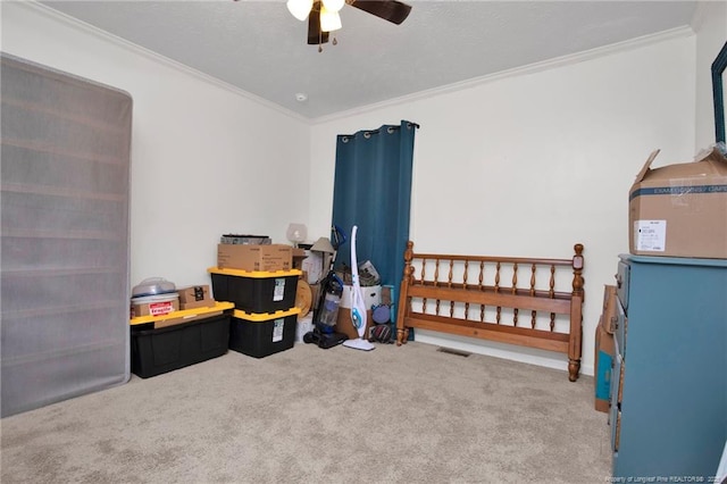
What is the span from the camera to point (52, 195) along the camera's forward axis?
1.92m

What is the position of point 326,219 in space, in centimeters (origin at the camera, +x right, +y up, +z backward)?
(-44, 26, -403)

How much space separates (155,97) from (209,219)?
42.1 inches

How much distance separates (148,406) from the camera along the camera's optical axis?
1.91 m

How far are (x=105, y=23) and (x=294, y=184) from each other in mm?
2087

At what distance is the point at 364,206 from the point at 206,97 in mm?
1803

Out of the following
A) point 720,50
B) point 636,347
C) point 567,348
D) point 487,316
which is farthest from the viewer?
point 487,316

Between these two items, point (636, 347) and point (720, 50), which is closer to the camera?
point (636, 347)

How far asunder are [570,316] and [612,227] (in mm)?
715

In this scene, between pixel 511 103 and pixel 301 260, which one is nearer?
pixel 511 103

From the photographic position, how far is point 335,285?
3287 mm

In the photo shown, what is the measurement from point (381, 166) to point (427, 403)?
2.33 metres

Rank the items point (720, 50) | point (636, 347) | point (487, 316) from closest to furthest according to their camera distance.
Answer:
1. point (636, 347)
2. point (720, 50)
3. point (487, 316)

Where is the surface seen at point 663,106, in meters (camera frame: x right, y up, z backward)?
(2.06, 0.93, -2.34)

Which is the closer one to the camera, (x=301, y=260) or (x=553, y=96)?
(x=553, y=96)

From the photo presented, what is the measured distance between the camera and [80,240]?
2.01m

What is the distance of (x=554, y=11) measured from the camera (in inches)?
83.4

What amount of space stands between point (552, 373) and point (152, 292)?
299 cm

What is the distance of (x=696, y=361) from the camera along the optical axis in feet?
3.71

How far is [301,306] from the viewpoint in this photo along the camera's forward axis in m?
3.42

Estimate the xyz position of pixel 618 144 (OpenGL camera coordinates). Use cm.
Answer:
(186, 71, -248)

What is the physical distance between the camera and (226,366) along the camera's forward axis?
2553mm

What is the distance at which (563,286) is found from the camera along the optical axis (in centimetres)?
266
